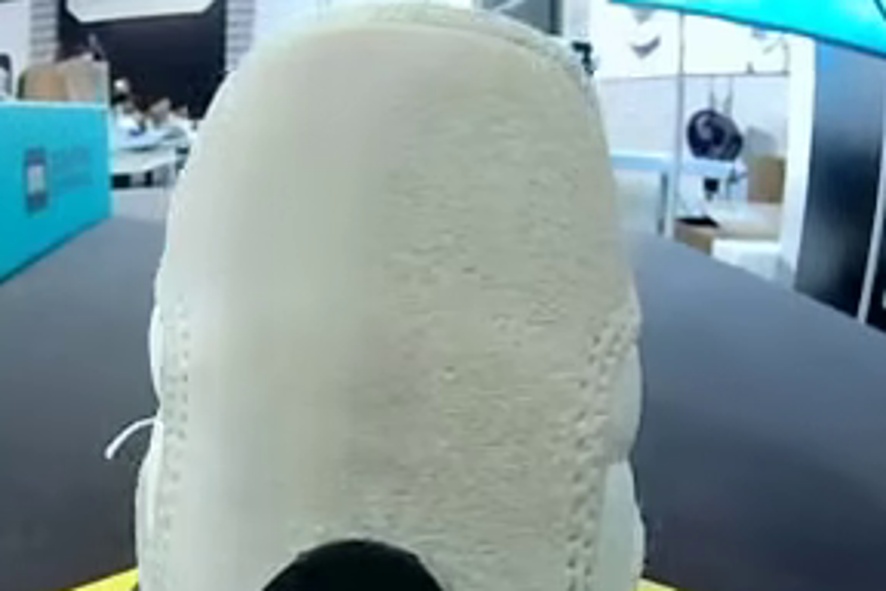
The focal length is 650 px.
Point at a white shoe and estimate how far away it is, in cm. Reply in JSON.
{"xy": [395, 303], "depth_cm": 7.1}
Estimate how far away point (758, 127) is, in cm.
297.0
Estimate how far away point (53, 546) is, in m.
0.164
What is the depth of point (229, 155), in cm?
7.5
